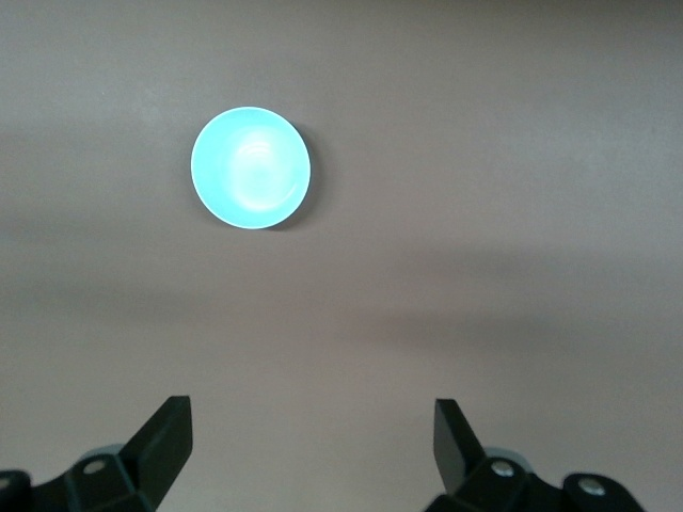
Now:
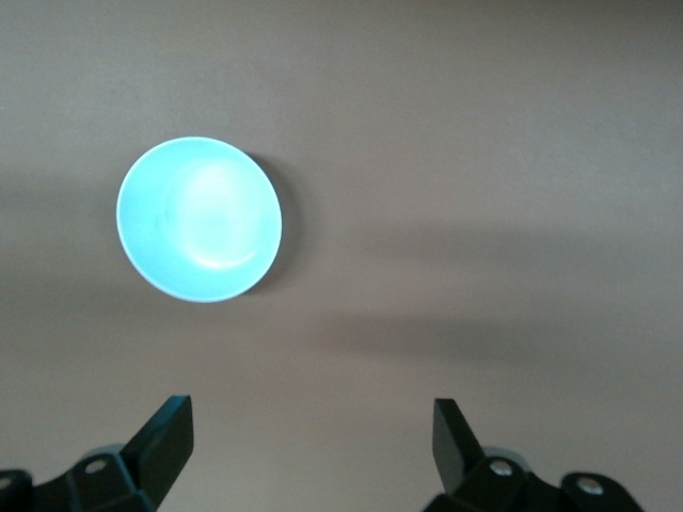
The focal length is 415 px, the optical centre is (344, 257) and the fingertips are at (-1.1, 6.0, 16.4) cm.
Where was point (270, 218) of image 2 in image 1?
[300, 170]
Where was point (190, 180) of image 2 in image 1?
[242, 145]
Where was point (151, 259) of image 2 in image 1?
[211, 196]
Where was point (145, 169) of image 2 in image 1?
[212, 130]
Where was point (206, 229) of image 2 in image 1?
[251, 180]
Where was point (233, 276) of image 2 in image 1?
[270, 213]
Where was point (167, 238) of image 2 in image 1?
[222, 185]
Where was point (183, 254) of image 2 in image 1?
[233, 197]
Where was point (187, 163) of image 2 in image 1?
[242, 129]
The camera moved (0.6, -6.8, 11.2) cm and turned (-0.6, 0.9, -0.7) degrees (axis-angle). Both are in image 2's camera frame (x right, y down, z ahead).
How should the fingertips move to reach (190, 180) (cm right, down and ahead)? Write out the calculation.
Same point in image 1: (242, 145)
Lens distortion: small
Corrected for the turn = (242, 145) rotated by (0.6, -0.9, 0.7) degrees = (236, 139)
Parallax in x = 236 − 190 = 46 px
Pixels from centre = 236 − 344 = -108 px
Depth = (focal length × move right − pixels from centre × move ahead) ÷ parallax = (415 × 0.6 − (-108) × 11.2) ÷ 46 = (249 − (-1209.6)) ÷ 46 = 1458.6 ÷ 46 = 31.7 cm
Right of the camera = (x − centre x) × depth ÷ focal length = (190 − 344) × 31.7 ÷ 415 = -11.8 cm
Down from the camera = (y − centre y) × depth ÷ focal length = (180 − 257) × 31.7 ÷ 415 = -5.9 cm
From the fingertips = (right, down, depth) − fingertips = (-11.8, -5.9, 31.7) − (-1.1, 6.0, 16.4) = (-10.7, -11.9, 15.3) cm
Between the fingers? no
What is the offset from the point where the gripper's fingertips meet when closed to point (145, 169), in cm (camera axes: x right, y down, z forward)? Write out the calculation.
Same point in image 1: (212, 130)
Lens distortion: small
Corrected for the turn = (212, 130) rotated by (0.6, -0.9, 0.7) degrees = (206, 123)
Parallax in x = 206 − 145 = 61 px
Pixels from centre = 206 − 344 = -138 px
Depth = (focal length × move right − pixels from centre × move ahead) ÷ parallax = (415 × 0.6 − (-138) × 11.2) ÷ 61 = (249 − (-1545.6)) ÷ 61 = 1794.6 ÷ 61 = 29.4 cm
Right of the camera ≈ -14.3 cm
Down from the camera ≈ -6.4 cm
From the fingertips = (right, down, depth) − fingertips = (-14.3, -6.4, 29.4) − (-1.1, 6.0, 16.4) = (-13.2, -12.4, 13.0) cm
Between the fingers? no
